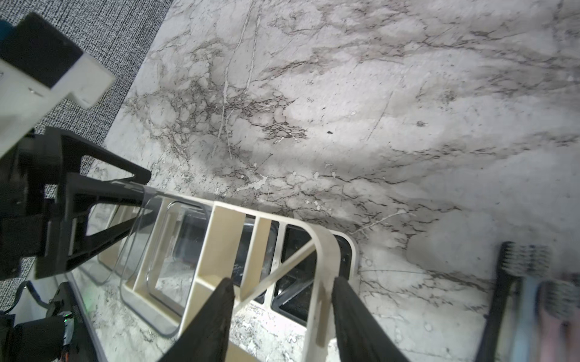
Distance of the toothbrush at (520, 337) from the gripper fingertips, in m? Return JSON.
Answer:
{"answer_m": 0.162}
